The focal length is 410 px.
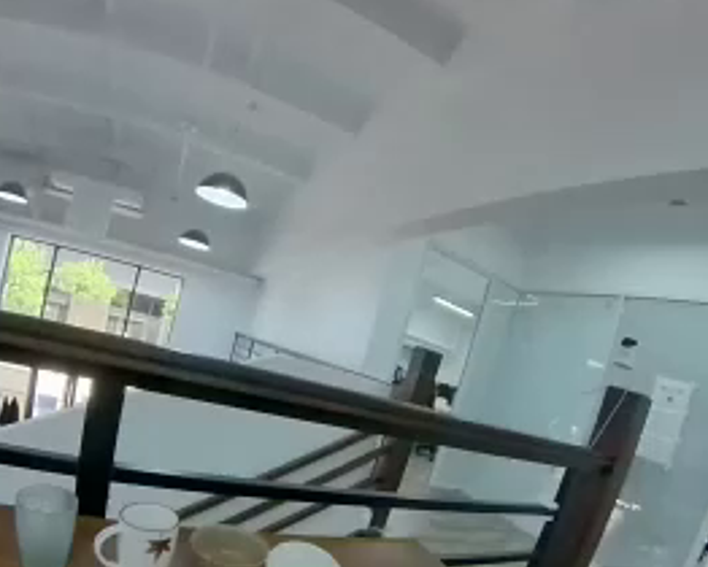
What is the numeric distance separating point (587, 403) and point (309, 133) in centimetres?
371.5

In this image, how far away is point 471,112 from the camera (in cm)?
269.9

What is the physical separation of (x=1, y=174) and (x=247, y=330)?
3688 millimetres

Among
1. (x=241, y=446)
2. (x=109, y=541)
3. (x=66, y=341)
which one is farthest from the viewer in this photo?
(x=241, y=446)

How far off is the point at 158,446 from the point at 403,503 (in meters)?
1.378

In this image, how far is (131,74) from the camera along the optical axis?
132.50 inches

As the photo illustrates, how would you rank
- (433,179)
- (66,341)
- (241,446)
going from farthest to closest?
(433,179) → (241,446) → (66,341)

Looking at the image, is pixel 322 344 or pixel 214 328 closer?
pixel 322 344

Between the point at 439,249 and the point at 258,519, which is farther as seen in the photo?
the point at 439,249

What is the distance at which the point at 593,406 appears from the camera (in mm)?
3432

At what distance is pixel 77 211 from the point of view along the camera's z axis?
14.829 ft

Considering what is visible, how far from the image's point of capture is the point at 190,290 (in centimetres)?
519.8

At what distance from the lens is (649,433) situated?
293.5 cm

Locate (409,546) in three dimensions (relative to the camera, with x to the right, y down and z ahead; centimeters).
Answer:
(12.4, 54.4, 72.9)

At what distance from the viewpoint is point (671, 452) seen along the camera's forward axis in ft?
8.940

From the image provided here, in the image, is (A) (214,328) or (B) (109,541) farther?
(A) (214,328)

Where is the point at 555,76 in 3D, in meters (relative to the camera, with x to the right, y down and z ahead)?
(1.082, -1.193, 2.186)

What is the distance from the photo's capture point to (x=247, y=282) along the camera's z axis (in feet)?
18.079

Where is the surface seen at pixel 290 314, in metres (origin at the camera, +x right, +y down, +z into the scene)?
(-0.738, 0.346, 4.780)

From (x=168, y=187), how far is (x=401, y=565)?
530.8 centimetres

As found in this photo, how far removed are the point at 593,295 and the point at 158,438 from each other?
409.1 centimetres

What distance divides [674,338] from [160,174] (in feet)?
18.660

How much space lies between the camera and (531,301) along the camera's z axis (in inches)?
178.22
